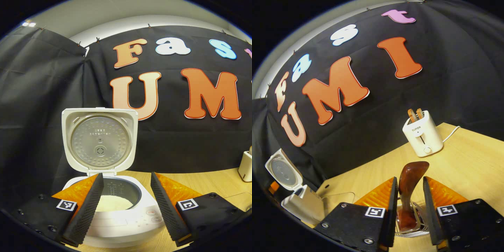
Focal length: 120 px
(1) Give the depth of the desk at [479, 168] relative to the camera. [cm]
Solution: The camera is separated from the desk at [479, 168] by 21.6 cm.
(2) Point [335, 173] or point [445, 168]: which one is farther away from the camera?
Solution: For point [335, 173] versus point [445, 168], the deeper object is point [335, 173].
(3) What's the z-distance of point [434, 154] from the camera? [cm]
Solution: The z-distance from the camera to point [434, 154] is 42.7 cm.
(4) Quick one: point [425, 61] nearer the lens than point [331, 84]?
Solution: Yes
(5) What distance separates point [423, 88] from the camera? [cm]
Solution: In camera coordinates, point [423, 88] has a depth of 54.8 cm.
